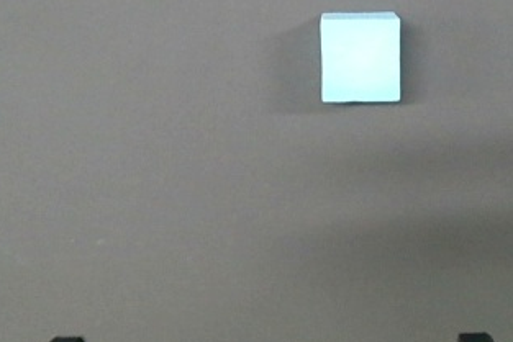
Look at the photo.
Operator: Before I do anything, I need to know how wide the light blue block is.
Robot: ~0.056 meters
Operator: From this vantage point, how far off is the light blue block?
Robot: ~0.462 meters
